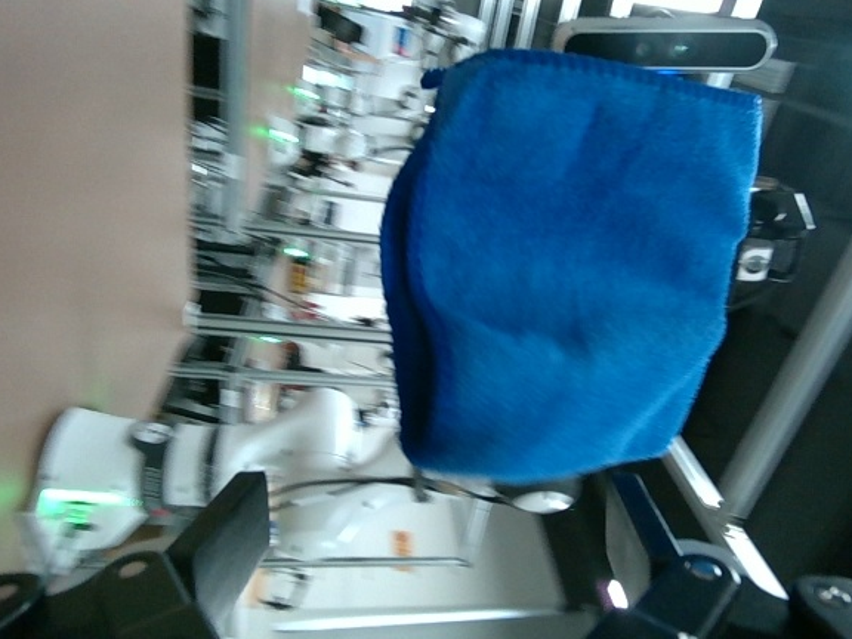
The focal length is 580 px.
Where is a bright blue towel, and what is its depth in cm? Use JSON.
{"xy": [564, 225], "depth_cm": 14.6}
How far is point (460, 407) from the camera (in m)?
0.147
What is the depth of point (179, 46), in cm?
110.2
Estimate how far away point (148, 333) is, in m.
1.091
